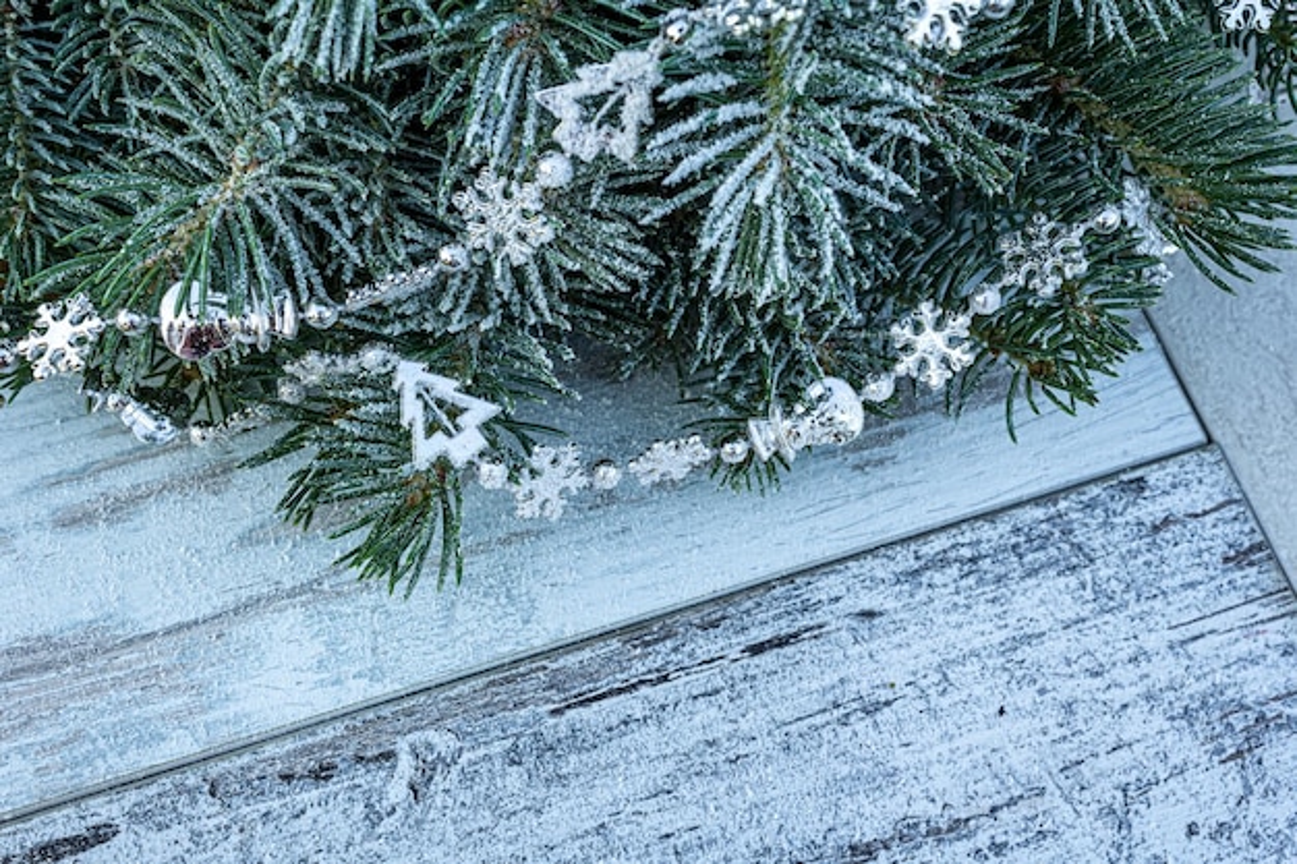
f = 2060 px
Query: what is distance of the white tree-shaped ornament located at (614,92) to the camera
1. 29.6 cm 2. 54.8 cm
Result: 2.
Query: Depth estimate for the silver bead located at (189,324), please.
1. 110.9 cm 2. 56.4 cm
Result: 2.
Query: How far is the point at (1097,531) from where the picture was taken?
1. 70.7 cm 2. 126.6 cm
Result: 1.
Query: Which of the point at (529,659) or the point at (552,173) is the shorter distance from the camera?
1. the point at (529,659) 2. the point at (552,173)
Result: 2.
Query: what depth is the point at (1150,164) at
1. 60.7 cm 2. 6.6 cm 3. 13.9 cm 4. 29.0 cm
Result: 1.
